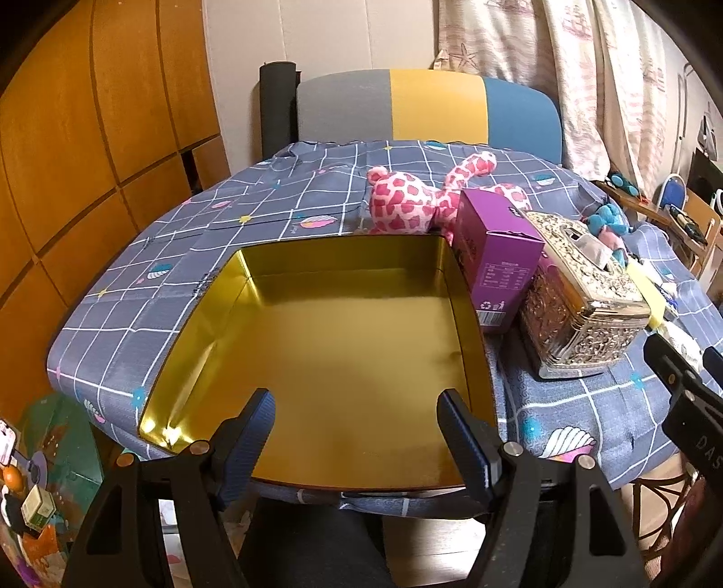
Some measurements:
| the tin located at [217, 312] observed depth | 30.8 centimeters. |
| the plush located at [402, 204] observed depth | 33.7 centimeters. |
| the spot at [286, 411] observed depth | 23.2 centimeters. |
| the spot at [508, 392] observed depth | 22.1 centimeters. |
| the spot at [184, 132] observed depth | 83.5 centimeters. |
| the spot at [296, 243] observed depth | 34.5 centimeters. |
